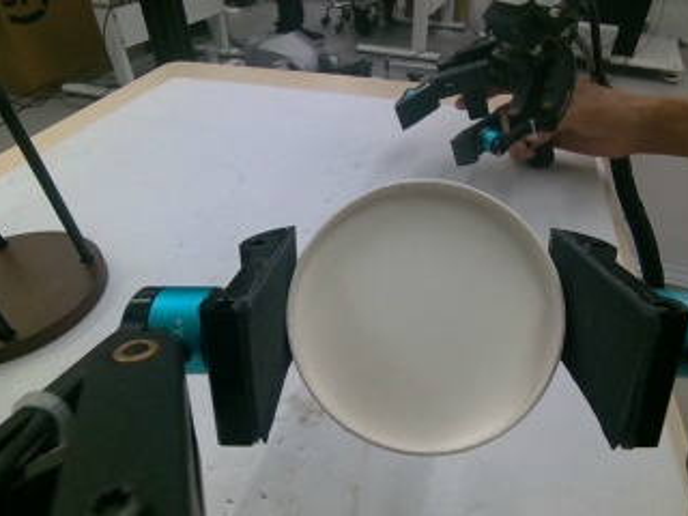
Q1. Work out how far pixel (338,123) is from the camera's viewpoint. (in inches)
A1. 19.4 in

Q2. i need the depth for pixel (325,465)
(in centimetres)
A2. 21.0 cm

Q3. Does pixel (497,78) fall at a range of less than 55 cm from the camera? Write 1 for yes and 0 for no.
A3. 1

